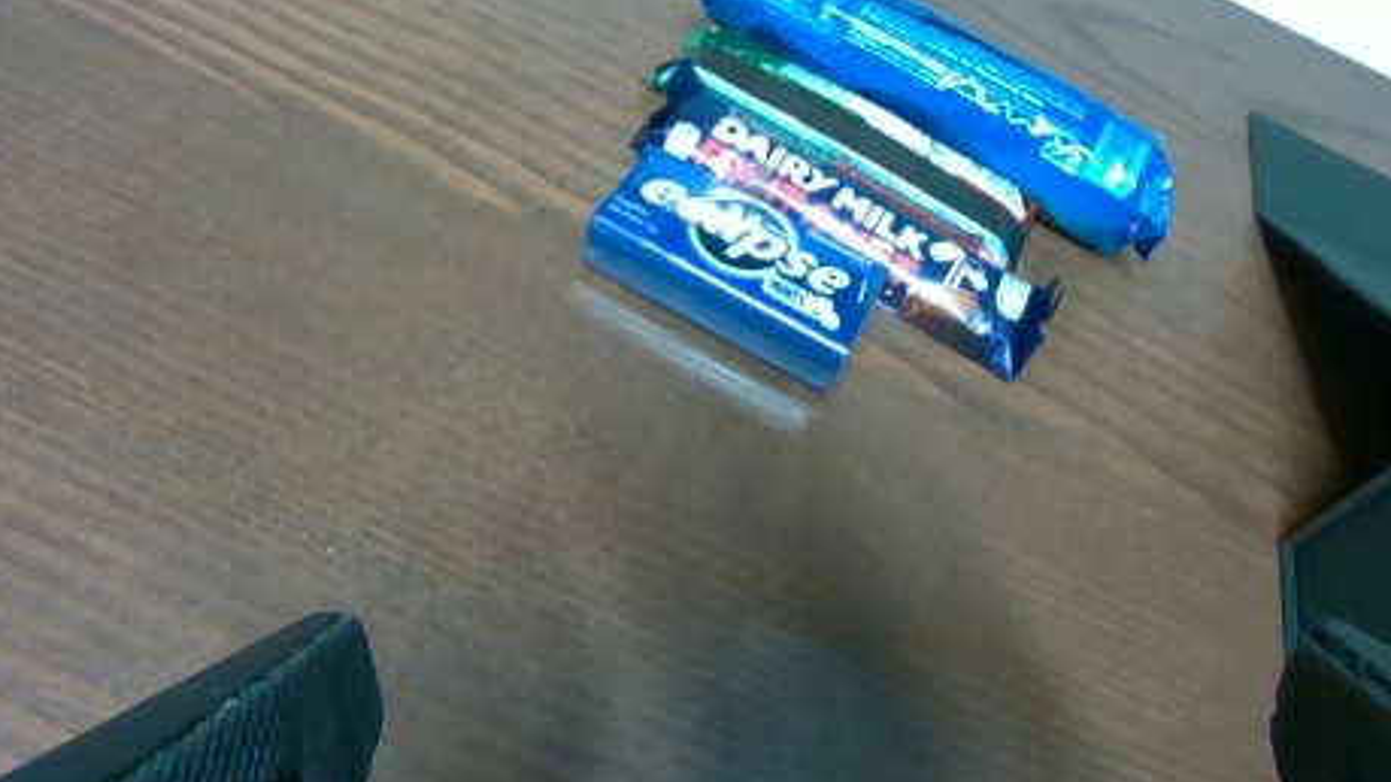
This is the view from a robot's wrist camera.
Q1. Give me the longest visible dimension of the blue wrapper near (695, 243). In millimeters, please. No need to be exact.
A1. 76 millimeters

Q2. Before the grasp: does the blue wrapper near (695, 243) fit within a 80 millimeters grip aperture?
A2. Yes

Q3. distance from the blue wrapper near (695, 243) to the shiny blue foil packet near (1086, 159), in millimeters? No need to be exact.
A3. 140 millimeters

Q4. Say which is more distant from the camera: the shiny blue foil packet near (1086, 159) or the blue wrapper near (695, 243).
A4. The shiny blue foil packet

